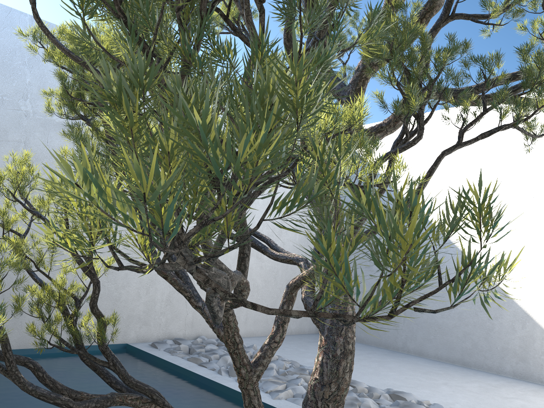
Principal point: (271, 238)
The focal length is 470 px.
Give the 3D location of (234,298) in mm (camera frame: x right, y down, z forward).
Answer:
(-29, 45, 354)

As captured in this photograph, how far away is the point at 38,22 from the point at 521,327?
456 cm

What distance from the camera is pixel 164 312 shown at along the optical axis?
15.6 ft

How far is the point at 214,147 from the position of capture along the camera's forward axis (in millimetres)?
225

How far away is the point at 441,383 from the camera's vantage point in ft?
12.9

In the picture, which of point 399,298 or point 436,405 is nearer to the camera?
point 399,298

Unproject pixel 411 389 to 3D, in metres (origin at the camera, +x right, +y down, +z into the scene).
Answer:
(1.09, 1.18, 3.65)

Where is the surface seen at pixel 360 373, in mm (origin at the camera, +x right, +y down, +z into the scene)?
(766, 1171, 4071)

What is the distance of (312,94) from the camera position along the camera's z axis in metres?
0.28

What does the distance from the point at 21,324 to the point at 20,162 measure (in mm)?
2825

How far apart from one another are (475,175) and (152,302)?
11.6 ft

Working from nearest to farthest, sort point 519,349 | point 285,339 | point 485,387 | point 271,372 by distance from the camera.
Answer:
point 271,372 → point 485,387 → point 519,349 → point 285,339

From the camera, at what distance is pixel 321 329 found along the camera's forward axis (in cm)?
199

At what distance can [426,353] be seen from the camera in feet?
16.7

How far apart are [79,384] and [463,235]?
3873 mm

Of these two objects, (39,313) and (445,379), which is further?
(445,379)

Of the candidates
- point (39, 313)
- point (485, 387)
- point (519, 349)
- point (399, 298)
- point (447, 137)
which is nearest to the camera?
point (399, 298)

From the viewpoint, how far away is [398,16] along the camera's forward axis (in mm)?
1310

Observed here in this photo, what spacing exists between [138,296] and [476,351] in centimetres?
339

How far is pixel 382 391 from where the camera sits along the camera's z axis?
11.4ft

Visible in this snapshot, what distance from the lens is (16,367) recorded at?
123 centimetres

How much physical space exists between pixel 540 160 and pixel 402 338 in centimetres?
233

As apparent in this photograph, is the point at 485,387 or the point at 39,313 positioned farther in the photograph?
the point at 485,387
